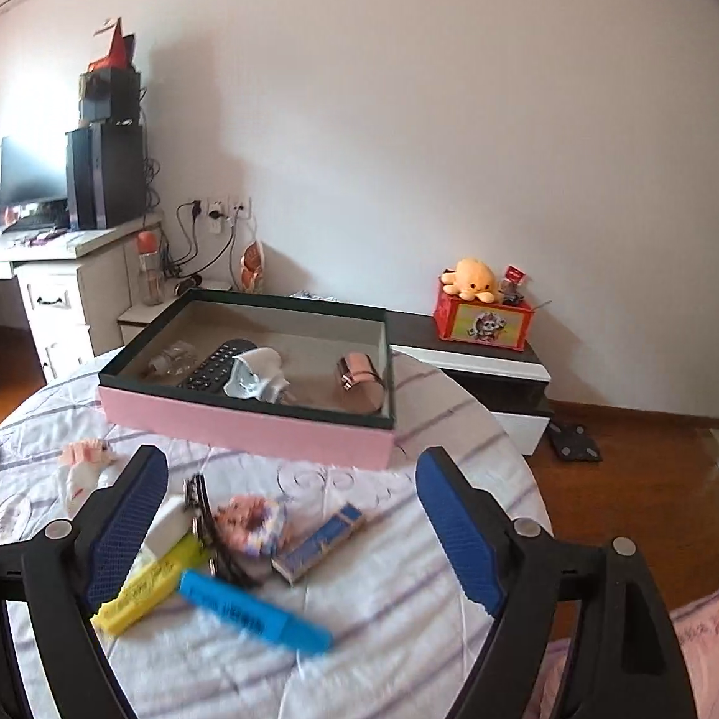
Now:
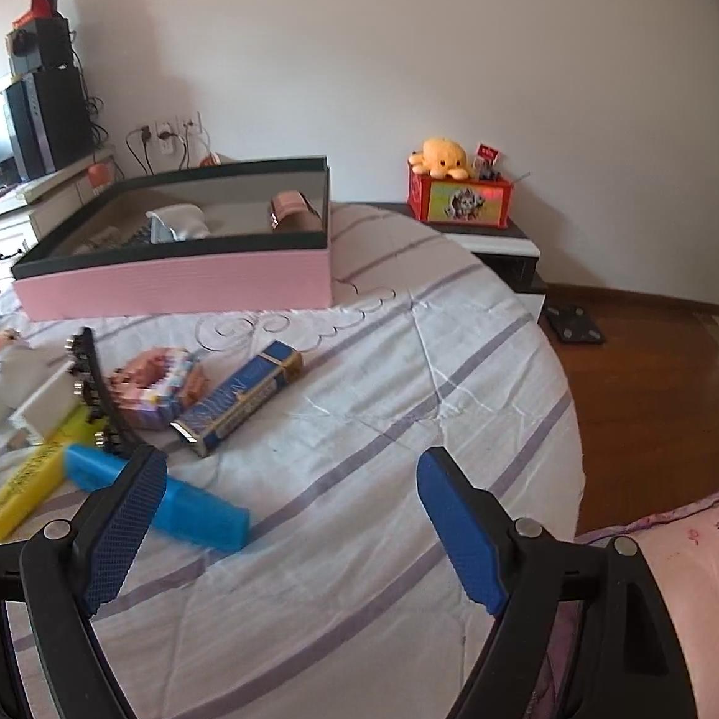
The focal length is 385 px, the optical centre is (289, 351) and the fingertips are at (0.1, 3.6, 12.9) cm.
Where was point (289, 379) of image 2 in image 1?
[355, 533]
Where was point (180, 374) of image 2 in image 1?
[278, 527]
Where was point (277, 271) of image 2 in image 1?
[350, 441]
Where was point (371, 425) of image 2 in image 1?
[411, 574]
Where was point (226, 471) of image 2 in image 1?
[310, 601]
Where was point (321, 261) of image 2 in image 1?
[386, 439]
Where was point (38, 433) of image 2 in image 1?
[152, 554]
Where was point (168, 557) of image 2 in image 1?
[268, 656]
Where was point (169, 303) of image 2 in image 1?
[250, 444]
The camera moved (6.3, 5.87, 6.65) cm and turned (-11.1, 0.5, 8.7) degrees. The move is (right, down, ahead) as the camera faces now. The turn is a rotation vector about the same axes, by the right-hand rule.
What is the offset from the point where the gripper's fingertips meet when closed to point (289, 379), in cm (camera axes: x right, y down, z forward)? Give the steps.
In image 1: (355, 533)
Lens distortion: too large to triangulate
Depth: about 21.6 cm
Right of the camera = (x - centre x) * depth / focal length = (289 - 289) * 21.6 / 385 = 0.0 cm
Down from the camera = (y - centre y) * depth / focal length = (379 - 351) * 21.6 / 385 = 1.6 cm
Offset = (right, down, depth) - fingertips = (0.0, 1.6, 21.6) - (0.1, 3.6, 12.9) = (-0.1, -2.0, 8.7) cm
Would closing now pinch that exact spot? no
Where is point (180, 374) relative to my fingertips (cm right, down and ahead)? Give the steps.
In image 1: (278, 527)
Lens distortion: small
With the camera's turn undone = (278, 527) rotated by (11.1, -0.5, -8.7) degrees = (295, 443)
Parallax in x = 295 - 180 = 115 px
Pixels from centre = 295 - 289 = 6 px
Depth = (focal length * move right - pixels from centre * move ahead) / parallax = (385 * 6.3 - 6 * 6.65) / 115 = (2425.5 - 39.9) / 115 = 2385.6 / 115 = 20.7 cm
Right of the camera = (x - centre x) * depth / focal length = (180 - 289) * 20.7 / 385 = -5.9 cm
Down from the camera = (y - centre y) * depth / focal length = (374 - 351) * 20.7 / 385 = 1.2 cm
Offset = (right, down, depth) - fingertips = (-5.9, 1.2, 20.7) - (0.1, 3.6, 12.9) = (-6.0, -2.4, 7.8) cm
Would closing now pinch that exact spot? no
